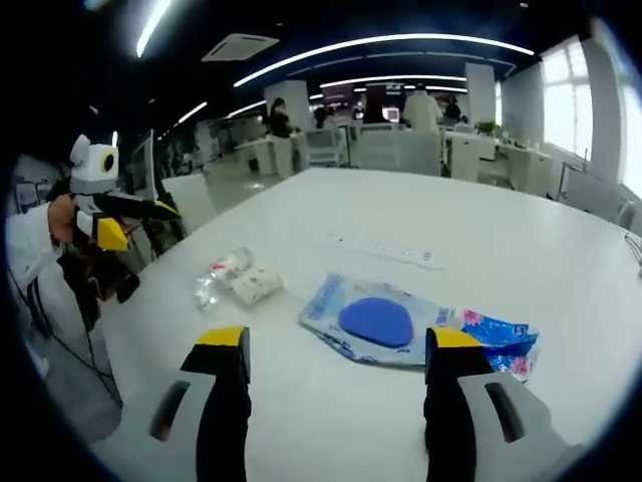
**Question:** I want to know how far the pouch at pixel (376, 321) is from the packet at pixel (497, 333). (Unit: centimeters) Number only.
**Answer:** 19

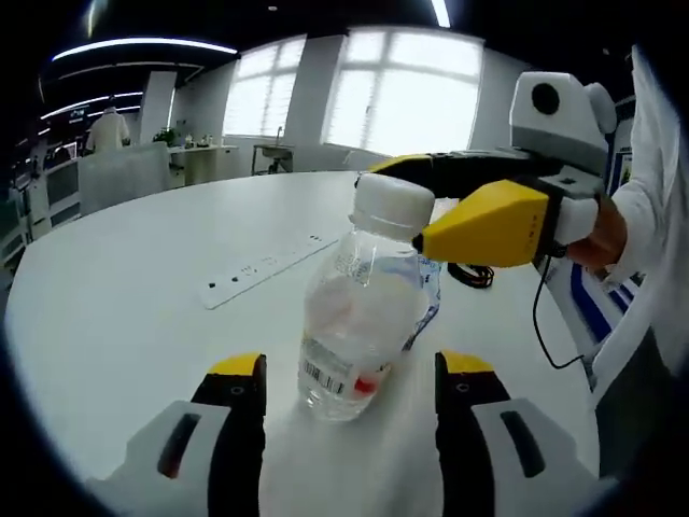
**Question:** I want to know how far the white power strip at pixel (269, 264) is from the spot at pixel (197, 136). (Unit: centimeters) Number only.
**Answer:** 559

